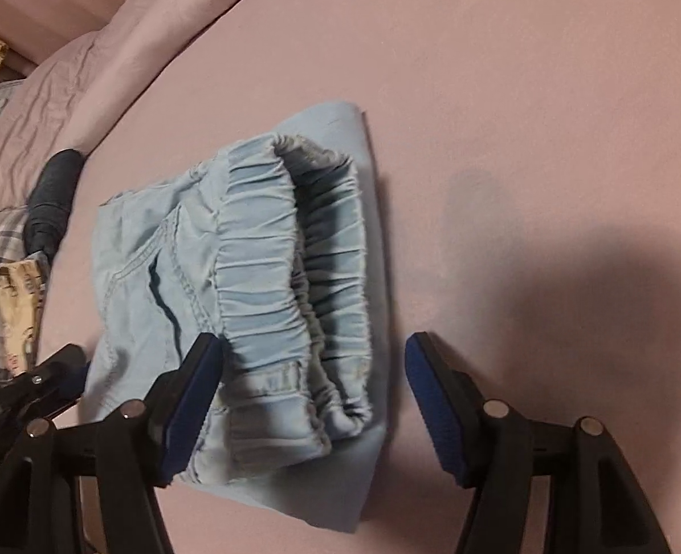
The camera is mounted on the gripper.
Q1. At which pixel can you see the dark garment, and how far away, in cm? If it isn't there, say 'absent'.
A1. column 53, row 202, 45.1 cm

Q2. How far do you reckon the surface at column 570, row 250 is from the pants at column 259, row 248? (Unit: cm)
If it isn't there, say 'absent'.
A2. Somewhere around 10.7 cm.

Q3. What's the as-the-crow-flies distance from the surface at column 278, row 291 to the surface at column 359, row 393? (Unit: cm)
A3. About 4.2 cm, straight-line.

